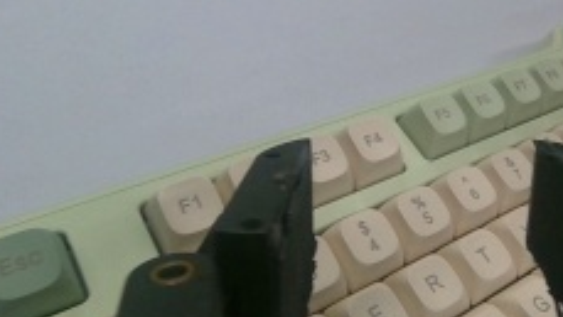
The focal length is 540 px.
> Please determine whether pixel (220,13) is closer to the camera than pixel (25,121).
no
> From the camera's viewpoint, is pixel (111,254) closer in than pixel (286,168)?
no
> Distance between pixel (242,70) and pixel (227,23) please
~33 millimetres
> distance camera pixel (242,70)
~234 millimetres
> Is pixel (165,232) in excess of 200 millimetres from the lens?
no
> What distance separates pixel (227,23) from the camera?
~255 millimetres
> In three-dimensional space, how far apart are pixel (111,254) and pixel (25,121)?
~89 millimetres
> Determine the distance from pixel (286,168) to pixel (165,232).
~53 millimetres
